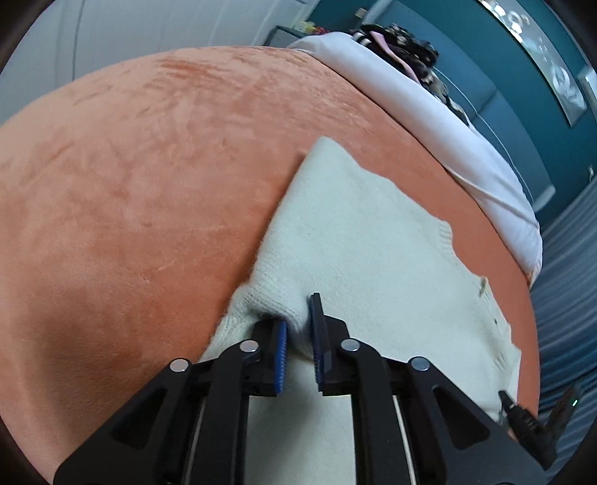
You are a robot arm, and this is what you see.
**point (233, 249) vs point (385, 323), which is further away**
point (385, 323)

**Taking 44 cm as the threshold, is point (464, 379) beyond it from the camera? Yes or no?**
No.

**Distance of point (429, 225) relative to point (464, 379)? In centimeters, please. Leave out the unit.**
20.4

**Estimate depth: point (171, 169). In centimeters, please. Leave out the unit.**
13.1

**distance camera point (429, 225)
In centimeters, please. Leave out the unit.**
26.0

